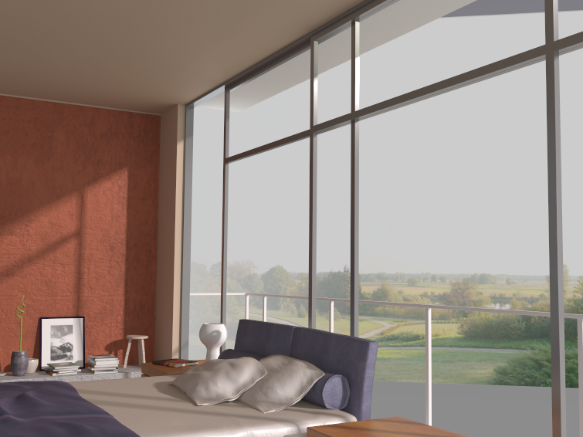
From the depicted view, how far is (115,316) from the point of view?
7.63m

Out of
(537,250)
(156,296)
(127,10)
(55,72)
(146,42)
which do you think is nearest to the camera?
(127,10)

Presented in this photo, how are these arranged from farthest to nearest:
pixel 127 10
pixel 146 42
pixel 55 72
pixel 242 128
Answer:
pixel 242 128, pixel 55 72, pixel 146 42, pixel 127 10

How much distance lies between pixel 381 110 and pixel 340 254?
1973cm

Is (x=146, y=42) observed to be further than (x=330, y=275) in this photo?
No

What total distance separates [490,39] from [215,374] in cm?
2223

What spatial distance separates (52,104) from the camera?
745cm

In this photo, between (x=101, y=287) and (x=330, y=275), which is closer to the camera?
(x=101, y=287)

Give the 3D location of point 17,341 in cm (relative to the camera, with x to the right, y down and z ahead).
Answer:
(-285, 128, 712)

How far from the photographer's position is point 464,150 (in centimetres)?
2361

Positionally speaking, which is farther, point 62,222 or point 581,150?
point 581,150

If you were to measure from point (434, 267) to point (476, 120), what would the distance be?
17.3 feet

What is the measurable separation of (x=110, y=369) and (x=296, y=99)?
1882 centimetres

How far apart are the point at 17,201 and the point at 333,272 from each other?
1753cm

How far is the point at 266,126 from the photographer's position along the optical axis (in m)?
24.9

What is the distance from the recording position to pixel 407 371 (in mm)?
23345

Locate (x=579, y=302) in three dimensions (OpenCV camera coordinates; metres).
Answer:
(9.52, 2.77, 22.56)

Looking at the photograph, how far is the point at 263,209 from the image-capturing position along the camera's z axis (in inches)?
972

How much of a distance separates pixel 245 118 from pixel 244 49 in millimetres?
19554

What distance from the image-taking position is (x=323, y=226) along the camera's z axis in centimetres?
2425

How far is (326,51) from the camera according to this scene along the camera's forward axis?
572 centimetres

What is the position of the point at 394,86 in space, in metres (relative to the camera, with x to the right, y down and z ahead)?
(3.63, -4.66, 24.23)

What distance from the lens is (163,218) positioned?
25.6 ft
